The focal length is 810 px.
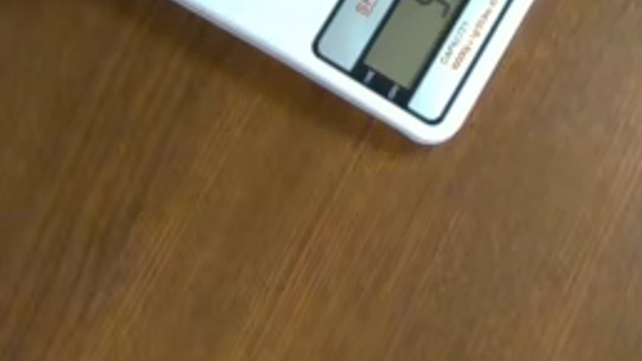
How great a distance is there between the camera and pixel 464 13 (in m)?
0.304

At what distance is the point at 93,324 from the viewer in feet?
1.038

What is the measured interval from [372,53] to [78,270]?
13.7 centimetres

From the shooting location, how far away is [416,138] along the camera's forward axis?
0.301m

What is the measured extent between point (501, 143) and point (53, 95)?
0.175 meters

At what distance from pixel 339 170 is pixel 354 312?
2.15 inches

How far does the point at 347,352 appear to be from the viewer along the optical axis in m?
0.306

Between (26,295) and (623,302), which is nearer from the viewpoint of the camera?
(623,302)

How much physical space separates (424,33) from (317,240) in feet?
0.290

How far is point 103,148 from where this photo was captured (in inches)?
12.85

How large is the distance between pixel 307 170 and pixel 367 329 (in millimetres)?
65

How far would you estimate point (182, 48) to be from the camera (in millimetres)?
329

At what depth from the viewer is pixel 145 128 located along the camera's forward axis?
32.6 cm

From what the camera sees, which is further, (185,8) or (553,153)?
(185,8)

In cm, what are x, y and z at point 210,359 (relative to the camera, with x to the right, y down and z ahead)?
(-4.0, 6.7, 31.0)

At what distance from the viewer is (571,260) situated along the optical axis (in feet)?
0.994

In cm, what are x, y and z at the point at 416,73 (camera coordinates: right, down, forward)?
(3.7, -4.0, 30.1)

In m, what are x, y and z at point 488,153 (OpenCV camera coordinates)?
(0.066, -0.011, 0.312)

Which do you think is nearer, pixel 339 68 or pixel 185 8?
pixel 339 68

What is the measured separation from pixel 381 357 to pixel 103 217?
119 millimetres

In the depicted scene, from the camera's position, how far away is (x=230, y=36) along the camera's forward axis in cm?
32.8
